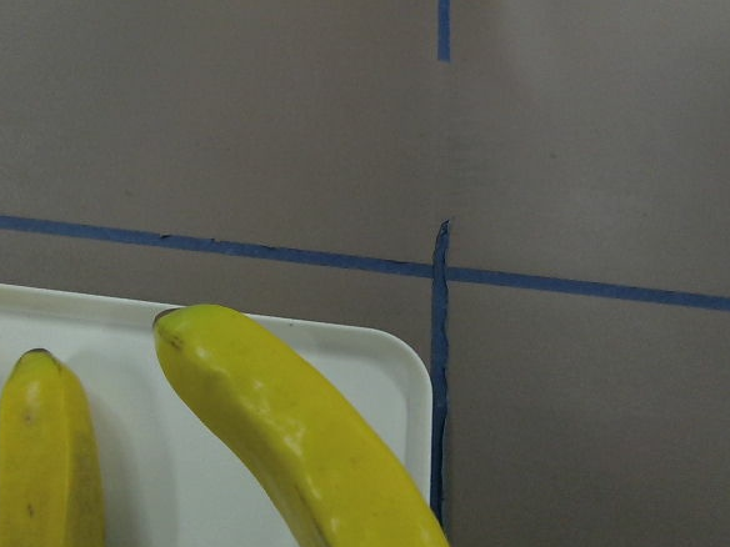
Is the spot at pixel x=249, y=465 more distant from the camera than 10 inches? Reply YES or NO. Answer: NO.
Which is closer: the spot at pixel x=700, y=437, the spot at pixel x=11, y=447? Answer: The spot at pixel x=11, y=447.
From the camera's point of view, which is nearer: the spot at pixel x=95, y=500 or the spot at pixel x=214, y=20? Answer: The spot at pixel x=95, y=500.
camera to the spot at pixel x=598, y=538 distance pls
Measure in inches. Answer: 10.4 inches.
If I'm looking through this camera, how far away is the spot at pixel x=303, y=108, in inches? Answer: 16.4 inches.
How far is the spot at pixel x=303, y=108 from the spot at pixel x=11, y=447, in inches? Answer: 11.0 inches.
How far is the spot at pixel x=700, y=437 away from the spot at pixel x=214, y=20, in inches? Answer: 17.5 inches.
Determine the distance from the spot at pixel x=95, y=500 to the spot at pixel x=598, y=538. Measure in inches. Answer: 8.8 inches.
